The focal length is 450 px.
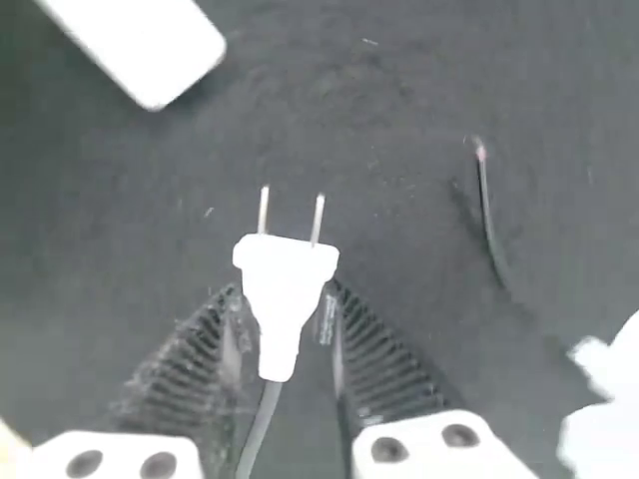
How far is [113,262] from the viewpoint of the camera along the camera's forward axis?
0.17 metres

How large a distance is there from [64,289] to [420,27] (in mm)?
172

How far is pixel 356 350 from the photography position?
0.322ft

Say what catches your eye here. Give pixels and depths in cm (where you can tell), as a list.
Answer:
- socket block (135, 45): 14.1 cm
- held plug (284, 280)

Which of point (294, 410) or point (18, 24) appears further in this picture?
point (294, 410)

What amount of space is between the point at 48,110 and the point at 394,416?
148 millimetres

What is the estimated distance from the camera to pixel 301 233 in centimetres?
18.9

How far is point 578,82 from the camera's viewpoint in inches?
8.24

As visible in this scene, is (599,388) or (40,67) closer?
(40,67)

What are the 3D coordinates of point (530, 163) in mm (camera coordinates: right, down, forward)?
(101, -32, 212)

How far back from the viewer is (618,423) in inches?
10.66

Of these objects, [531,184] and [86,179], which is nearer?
[86,179]

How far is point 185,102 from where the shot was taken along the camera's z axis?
166mm

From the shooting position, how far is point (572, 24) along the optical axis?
20.2cm

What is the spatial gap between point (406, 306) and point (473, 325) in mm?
40

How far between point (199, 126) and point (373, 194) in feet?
0.25

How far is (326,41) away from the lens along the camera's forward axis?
0.17 m

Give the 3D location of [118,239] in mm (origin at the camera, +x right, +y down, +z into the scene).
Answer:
(-73, 2, 170)
